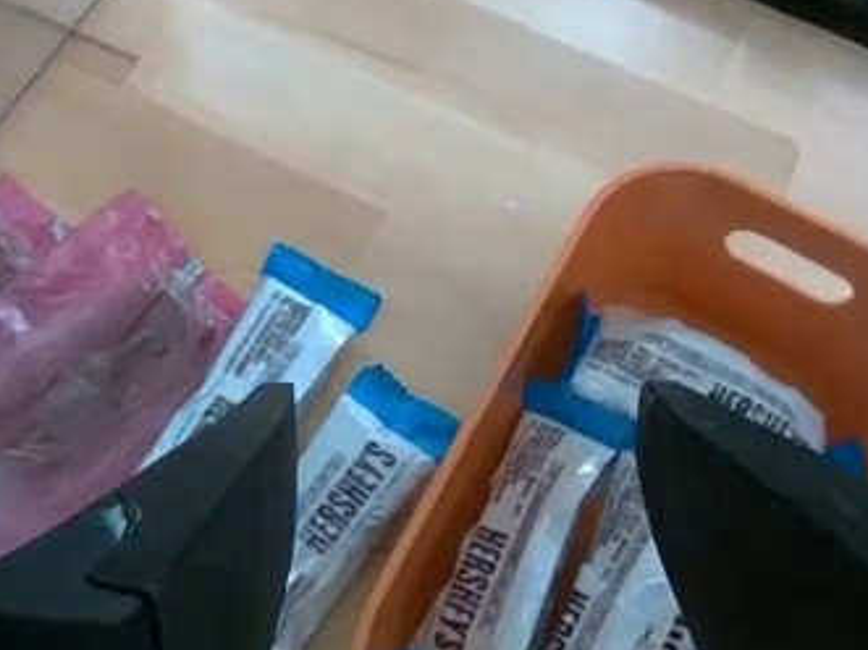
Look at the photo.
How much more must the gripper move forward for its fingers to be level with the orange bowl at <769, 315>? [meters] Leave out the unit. 0.115
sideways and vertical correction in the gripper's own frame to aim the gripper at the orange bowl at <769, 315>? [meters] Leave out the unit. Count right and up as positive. [+0.085, -0.033]
